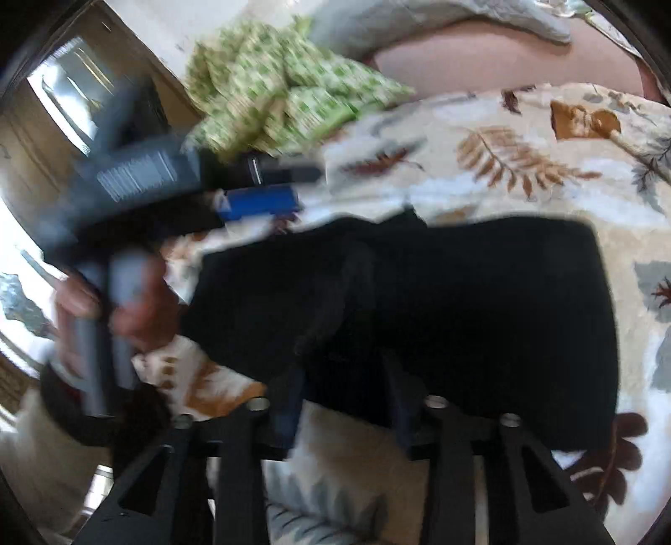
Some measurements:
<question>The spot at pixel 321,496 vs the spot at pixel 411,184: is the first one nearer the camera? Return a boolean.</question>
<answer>True</answer>
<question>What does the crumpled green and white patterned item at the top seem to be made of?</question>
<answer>It seems to be made of soft fabric.</answer>
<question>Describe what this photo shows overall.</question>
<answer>A folded black garment or cloth lies on a bed-like surface covered with a leaf-patterned sheet, with dark gripper jaws at the bottom edge. On the left, a hand holds a dark handheld device, and a crumpled green and white patterned cloth sits behind it. Pink and grey items are visible at the top.</answer>
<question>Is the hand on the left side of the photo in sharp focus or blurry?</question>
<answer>Blurry</answer>
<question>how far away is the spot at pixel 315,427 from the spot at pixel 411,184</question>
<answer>Straight line: 235 mm.</answer>
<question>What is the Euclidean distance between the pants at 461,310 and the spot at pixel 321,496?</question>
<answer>About 134 mm.</answer>
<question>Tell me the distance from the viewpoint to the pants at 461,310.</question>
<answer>Depth: 125 mm.</answer>
